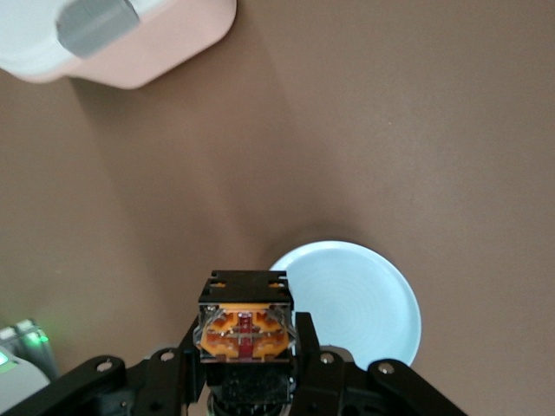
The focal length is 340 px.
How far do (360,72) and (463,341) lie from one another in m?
0.32

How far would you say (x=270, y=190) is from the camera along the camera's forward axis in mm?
402

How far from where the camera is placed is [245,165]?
0.41 meters

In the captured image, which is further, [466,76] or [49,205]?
[49,205]

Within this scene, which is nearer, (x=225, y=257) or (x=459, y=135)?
(x=459, y=135)

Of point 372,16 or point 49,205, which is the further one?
point 49,205

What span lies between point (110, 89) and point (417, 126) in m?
0.39

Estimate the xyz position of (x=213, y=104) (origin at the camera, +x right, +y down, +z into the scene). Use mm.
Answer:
(-80, -128, 410)

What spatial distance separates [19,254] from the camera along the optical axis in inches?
19.66

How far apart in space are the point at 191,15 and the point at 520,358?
0.48 meters

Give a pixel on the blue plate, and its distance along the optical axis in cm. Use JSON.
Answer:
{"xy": [364, 299], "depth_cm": 37.9}

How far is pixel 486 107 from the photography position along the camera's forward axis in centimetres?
34.2

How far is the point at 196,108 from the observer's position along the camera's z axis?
1.362 ft

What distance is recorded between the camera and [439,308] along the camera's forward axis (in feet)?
1.21

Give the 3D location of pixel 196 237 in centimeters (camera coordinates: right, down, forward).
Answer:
(-10.6, 3.5, 42.9)

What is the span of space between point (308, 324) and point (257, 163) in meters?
0.28

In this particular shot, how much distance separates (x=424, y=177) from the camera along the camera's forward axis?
1.184ft

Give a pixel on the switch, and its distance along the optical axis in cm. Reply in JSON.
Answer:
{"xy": [244, 323], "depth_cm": 11.9}

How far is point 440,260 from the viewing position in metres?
0.36
